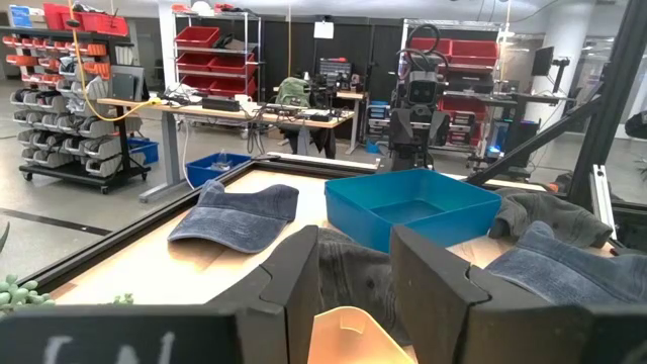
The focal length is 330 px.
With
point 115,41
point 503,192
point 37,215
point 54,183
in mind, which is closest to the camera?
point 503,192

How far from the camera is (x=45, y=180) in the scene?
9.813 feet

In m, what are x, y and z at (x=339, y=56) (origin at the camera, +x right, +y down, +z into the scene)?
(0.181, -1.808, 4.572)

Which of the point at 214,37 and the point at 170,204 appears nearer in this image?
the point at 170,204

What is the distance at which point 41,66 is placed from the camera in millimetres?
2670

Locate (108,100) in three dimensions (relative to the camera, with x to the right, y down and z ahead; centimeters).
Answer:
(-166.9, -65.0, 248.7)

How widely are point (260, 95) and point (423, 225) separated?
4888mm

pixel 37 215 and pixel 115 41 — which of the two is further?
pixel 115 41

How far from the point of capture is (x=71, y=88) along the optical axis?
2550 mm

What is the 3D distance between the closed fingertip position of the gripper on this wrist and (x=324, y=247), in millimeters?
269

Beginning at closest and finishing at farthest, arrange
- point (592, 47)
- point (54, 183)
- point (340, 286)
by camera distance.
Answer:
point (340, 286)
point (54, 183)
point (592, 47)

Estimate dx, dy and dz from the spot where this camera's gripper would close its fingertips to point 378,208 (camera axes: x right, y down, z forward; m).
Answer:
(0.091, 0.026, 0.526)

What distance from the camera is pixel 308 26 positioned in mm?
4601

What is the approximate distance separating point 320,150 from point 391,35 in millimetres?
2056

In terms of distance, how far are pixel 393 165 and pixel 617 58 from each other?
1.475ft

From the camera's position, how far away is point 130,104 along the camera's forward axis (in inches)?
95.57

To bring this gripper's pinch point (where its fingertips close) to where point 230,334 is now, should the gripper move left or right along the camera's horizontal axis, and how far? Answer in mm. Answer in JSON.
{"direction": "left", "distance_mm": 21}

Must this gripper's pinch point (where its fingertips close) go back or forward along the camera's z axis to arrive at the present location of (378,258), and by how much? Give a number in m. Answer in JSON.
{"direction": "forward", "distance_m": 0.250}

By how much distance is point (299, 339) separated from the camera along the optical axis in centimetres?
7.6

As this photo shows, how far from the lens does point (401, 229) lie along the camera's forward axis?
0.325 feet

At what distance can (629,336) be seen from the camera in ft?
0.12

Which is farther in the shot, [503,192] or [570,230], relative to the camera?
[503,192]

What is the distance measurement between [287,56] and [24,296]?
4928 millimetres

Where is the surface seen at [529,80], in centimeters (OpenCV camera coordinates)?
(232.8, -120.3, 371.8)

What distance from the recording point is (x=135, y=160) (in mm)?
3117

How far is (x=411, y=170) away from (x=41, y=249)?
7.683ft

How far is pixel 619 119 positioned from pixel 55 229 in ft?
9.55
